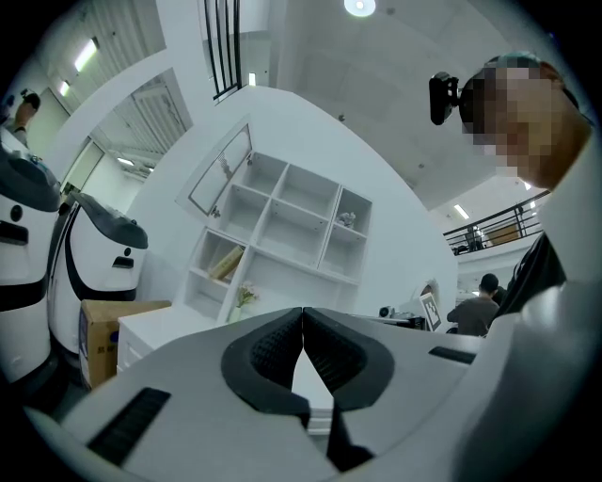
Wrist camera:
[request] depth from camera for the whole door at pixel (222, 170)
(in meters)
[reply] I'd estimate 0.685 meters.
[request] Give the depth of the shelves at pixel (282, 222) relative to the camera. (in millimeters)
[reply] The depth is 1089 millimeters.
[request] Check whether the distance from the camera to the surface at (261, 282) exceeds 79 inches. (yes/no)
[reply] no
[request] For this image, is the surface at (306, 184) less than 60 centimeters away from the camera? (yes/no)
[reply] no
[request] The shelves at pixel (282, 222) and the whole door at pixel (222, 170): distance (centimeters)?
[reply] Best guess: 55.9 centimeters.
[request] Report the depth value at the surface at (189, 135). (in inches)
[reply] Estimated at 46.4 inches.
